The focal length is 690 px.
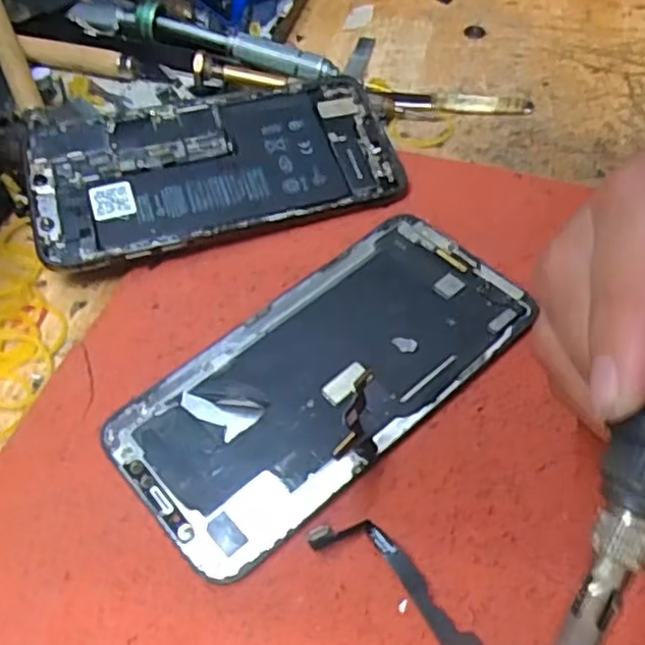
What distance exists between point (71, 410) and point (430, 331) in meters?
0.121

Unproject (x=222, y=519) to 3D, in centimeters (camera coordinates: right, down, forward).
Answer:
(-2.9, 5.6, 19.7)

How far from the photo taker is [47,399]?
22.6 centimetres

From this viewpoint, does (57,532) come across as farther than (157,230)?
No

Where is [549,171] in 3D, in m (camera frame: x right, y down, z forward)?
(0.095, -0.063, 0.288)

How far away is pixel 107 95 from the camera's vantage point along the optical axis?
323 mm

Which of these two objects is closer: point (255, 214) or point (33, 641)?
point (33, 641)

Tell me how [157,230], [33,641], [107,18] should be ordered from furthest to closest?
1. [107,18]
2. [157,230]
3. [33,641]

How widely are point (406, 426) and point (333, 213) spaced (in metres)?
0.093

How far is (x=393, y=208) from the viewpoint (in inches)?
10.60

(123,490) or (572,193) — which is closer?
(123,490)

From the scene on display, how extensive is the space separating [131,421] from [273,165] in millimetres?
116

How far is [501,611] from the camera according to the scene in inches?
7.11

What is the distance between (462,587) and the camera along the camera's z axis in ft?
0.607

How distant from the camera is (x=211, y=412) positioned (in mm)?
218

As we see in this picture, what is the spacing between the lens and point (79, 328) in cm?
24.9

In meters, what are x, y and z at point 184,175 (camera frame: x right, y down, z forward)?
(-0.053, -0.057, 0.266)

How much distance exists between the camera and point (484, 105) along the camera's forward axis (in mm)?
309

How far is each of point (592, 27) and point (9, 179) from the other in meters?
0.286

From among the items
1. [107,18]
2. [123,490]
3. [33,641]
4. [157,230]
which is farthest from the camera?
[107,18]

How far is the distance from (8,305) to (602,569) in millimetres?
214

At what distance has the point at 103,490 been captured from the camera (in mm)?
205

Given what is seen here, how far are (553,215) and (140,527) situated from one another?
18.4 cm
